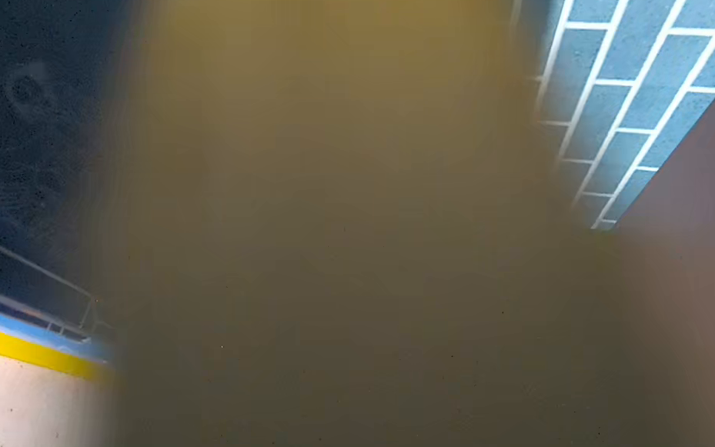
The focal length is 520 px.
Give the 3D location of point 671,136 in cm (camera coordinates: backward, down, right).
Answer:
(-57.0, -8.0, 32.4)

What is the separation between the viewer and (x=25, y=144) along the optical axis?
12.6 centimetres

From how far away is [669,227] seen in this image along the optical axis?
1.108 ft

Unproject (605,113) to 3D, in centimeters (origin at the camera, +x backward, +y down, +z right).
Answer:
(-56.0, -10.1, 25.1)

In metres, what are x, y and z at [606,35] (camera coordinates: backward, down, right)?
(-0.479, -0.148, 0.213)

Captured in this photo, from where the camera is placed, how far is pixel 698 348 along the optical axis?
278 millimetres

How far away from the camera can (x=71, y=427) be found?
0.366m

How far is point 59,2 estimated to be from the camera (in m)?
0.129

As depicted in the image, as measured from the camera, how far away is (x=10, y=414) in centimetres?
31.1

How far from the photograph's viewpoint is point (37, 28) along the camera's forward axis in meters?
0.124

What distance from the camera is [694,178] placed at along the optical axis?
317mm

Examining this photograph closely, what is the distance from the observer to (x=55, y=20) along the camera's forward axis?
0.422ft
